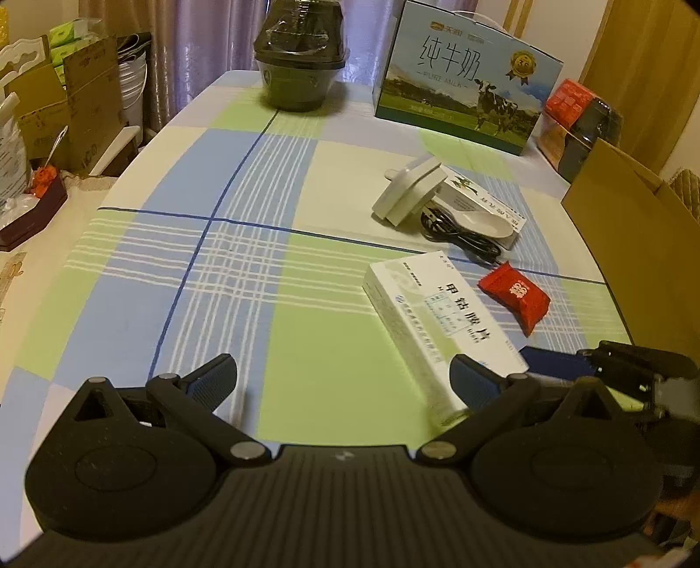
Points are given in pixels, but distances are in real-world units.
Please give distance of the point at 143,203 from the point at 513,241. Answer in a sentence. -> Between the point at 143,203 and the point at 513,241, the distance is 0.383 metres.
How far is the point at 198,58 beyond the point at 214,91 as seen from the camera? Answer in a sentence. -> Depth-wise, the point at 198,58 exceeds the point at 214,91 by 0.636 metres.
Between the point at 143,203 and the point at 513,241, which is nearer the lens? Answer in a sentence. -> Out of the point at 513,241 and the point at 143,203, closest to the camera is the point at 143,203.
